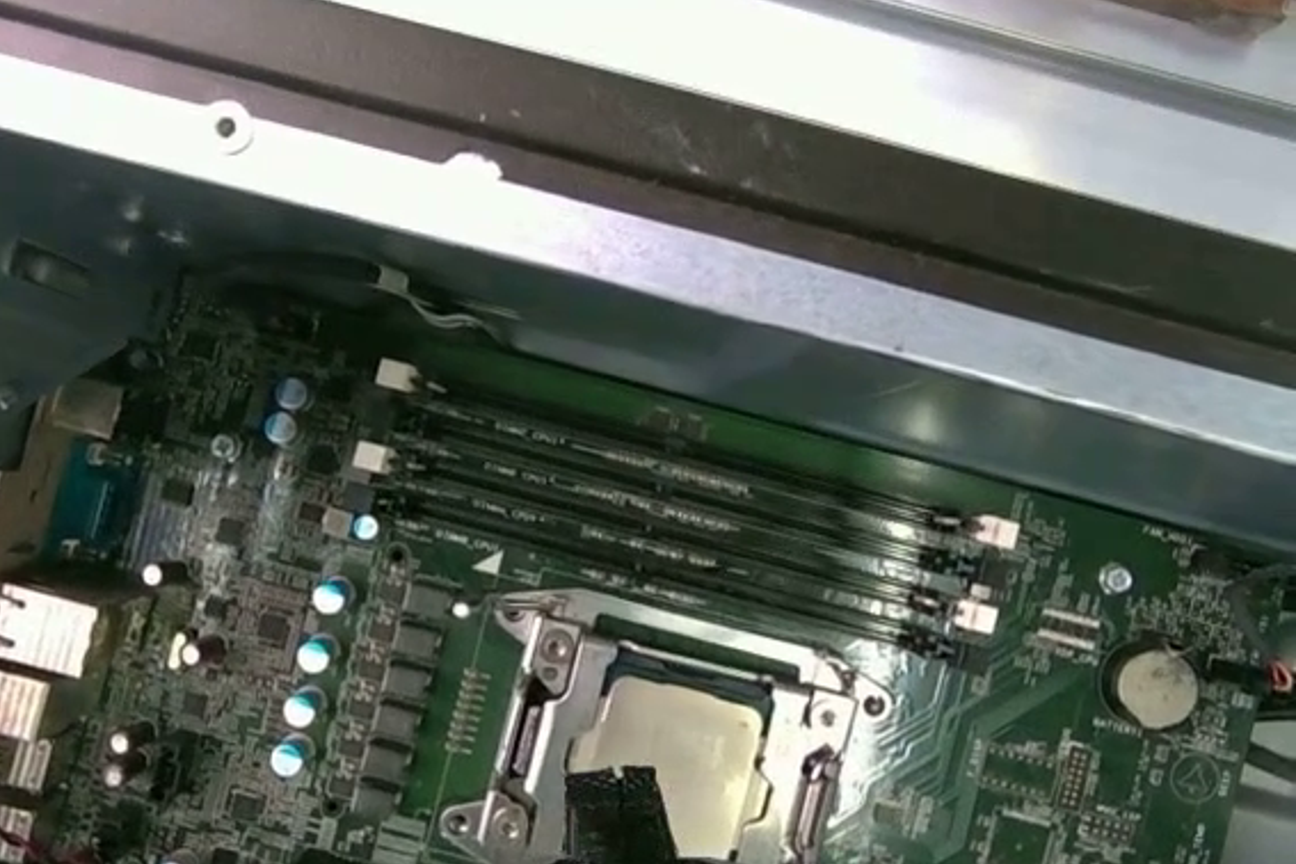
### Judging by the image, how wide do you think the round coin battery @ (1153, 689) is, in meters? Digits only.
0.023

